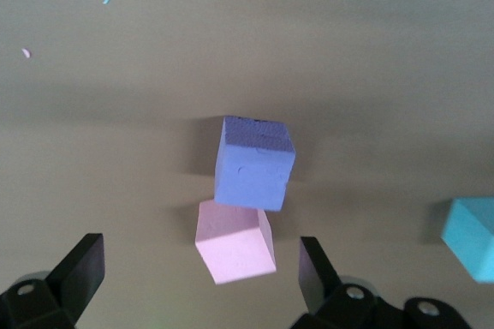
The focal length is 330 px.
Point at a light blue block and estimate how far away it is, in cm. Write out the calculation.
Position in the image: (468, 234)
Edge pixels: (467, 198), (467, 271)
Apparent size = 271 - 198 = 73 px
Physical size ≈ 7.4 cm
Depth = focal length · physical size / apparent size = 330 · 7.4 / 73 = 33.5 cm
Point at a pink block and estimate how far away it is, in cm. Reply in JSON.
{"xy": [234, 242], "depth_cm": 30.7}
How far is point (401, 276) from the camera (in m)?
0.405
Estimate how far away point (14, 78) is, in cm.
30.0
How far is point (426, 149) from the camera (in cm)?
32.6
